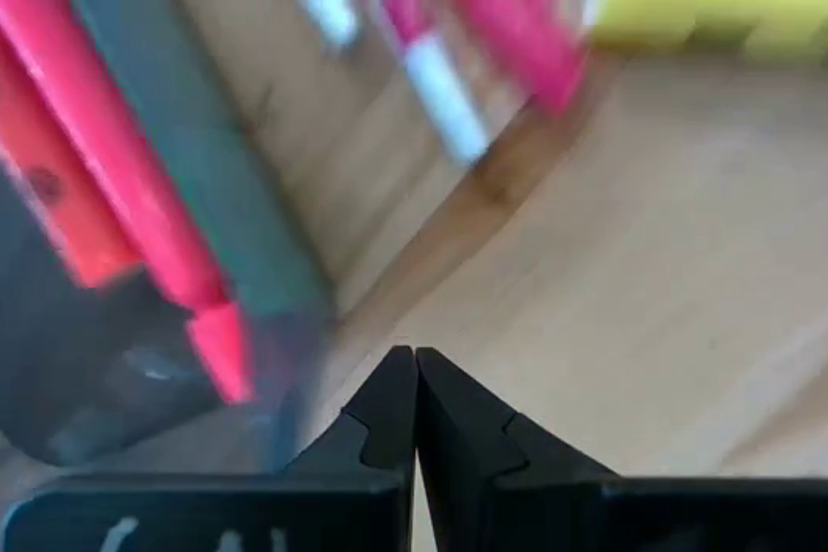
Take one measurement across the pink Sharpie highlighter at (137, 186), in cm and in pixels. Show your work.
Physical size: about 1.5 cm
Opposite edges: (109, 204), (163, 171)
Apparent size = sqrt((163 - 109)^2 + (204 - 171)^2) = 63 px
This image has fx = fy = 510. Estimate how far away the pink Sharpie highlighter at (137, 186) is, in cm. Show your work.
Depth = focal length * physical size / apparent size = 510 * 1.5 / 63 = 12.1 cm
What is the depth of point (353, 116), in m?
0.124
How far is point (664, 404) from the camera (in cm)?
13.3
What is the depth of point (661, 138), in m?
0.117
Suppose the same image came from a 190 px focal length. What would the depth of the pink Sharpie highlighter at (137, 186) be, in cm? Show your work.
Depth = focal length * physical size / apparent size = 190 * 1.5 / 63 = 4.5 cm
